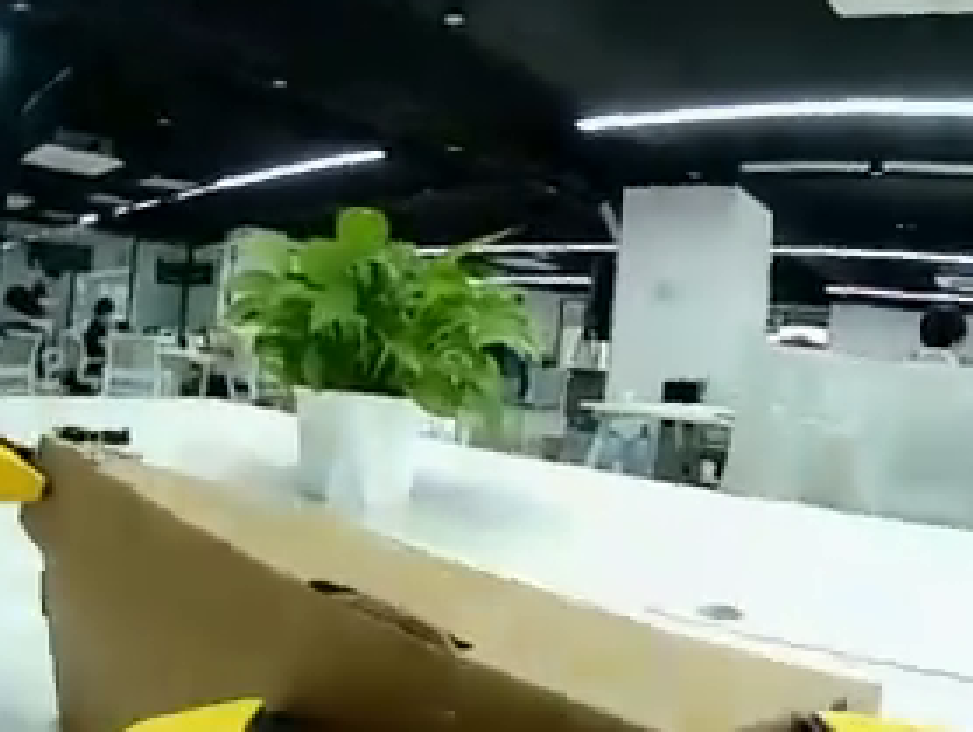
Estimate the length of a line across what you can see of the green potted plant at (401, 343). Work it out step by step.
Actual size ≈ 28.1 cm
Edge pixels: (292, 388), (518, 295)
Apparent size = √((518 - 292)² + (388 - 295)²) = 244 px
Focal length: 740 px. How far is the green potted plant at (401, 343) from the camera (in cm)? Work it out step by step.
Depth = focal length × actual size / apparent size = 740 × 28.1 / 244 = 85.2 cm
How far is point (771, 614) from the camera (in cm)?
54.5
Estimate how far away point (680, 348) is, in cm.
526.1
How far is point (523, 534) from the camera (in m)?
0.759
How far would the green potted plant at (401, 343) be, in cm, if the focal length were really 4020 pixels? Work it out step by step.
Depth = focal length × actual size / apparent size = 4020 × 28.1 / 244 = 463.0 cm
